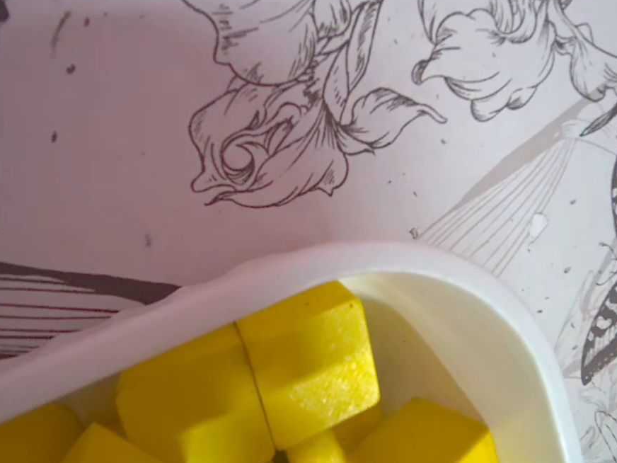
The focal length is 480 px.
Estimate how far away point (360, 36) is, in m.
0.15
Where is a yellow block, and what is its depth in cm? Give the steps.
Position in the image: (311, 364)
Edge pixels: (255, 383), (370, 345)
Size in the image = sqrt((370 - 255)^2 + (383 - 345)^2) = 121 px
Real size: about 2.9 cm
Depth = focal length * real size / size in the image = 480 * 2.9 / 121 = 11.5 cm
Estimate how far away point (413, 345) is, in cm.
14.6
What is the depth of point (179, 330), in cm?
7.3
